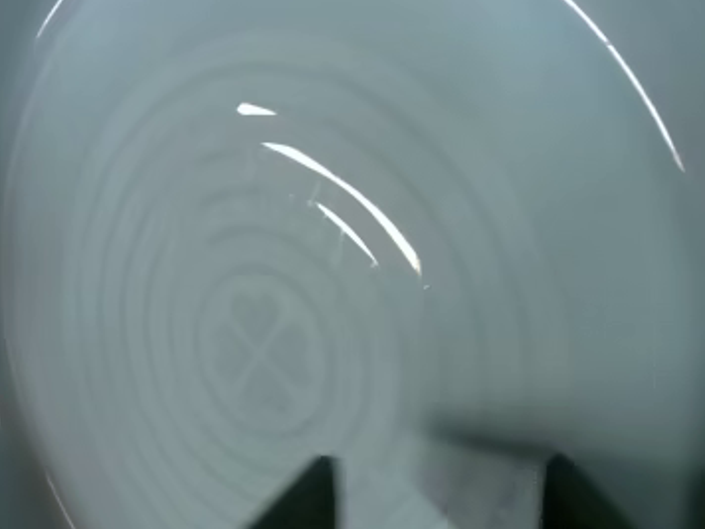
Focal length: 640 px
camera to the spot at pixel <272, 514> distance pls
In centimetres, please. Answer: Around 7.5 centimetres.
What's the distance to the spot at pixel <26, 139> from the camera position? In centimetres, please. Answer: I'd estimate 15.4 centimetres.
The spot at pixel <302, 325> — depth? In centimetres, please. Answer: About 12.0 centimetres.
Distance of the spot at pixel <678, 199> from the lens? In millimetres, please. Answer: Maybe 83 millimetres.
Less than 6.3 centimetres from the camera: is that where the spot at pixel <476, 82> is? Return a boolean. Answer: False
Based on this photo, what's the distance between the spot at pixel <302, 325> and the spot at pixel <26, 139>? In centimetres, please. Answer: Somewhere around 8.2 centimetres.
